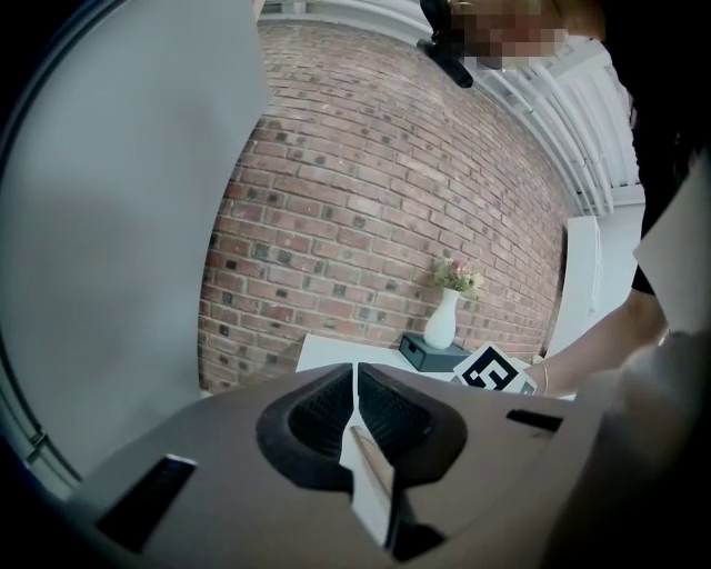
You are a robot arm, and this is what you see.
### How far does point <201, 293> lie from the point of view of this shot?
47.0 cm

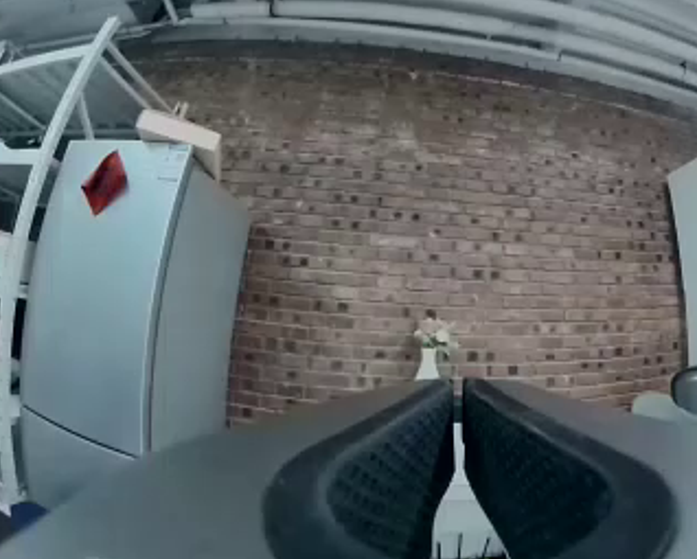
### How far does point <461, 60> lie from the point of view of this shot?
157.6 cm

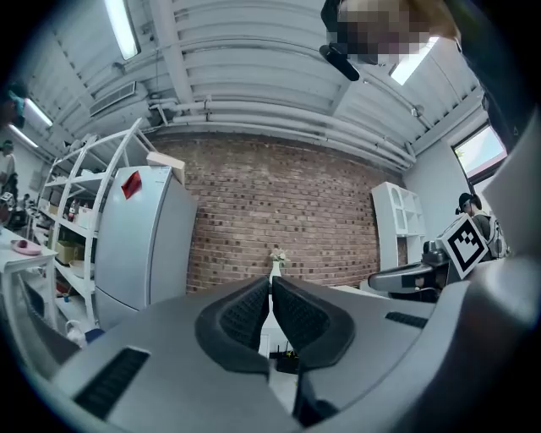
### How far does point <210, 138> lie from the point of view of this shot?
149.2 cm

